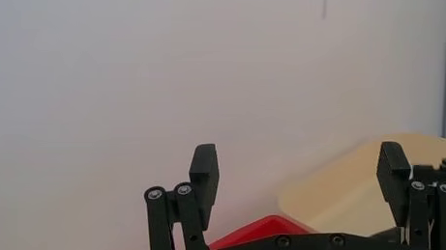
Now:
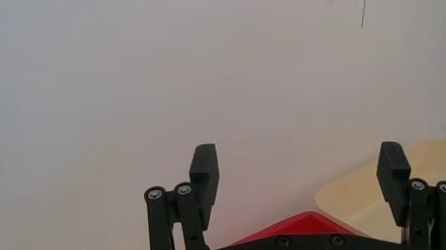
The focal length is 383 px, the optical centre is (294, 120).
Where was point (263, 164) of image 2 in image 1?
hidden
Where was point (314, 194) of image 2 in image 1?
[277, 196]
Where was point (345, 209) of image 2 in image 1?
[313, 210]
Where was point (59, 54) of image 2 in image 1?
out of view
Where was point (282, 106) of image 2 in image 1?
[239, 105]
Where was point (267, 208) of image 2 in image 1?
[228, 215]
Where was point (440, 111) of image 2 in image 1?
[407, 104]
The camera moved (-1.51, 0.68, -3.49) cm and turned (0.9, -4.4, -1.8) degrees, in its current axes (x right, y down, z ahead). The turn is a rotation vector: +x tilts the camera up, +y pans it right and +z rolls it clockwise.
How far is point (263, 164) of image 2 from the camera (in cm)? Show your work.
In image 1: hidden, so can't triangulate
Estimated depth ≈ 54.9 cm
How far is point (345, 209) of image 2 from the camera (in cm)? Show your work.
In image 1: (313, 210)
Lens distortion: small
Corrected for the turn = (313, 210) rotated by (-0.9, 4.4, 1.8) degrees = (340, 218)
Shift in y = 218 - 209 = 9 px, too small to triangulate
Estimated depth ≈ 68.3 cm
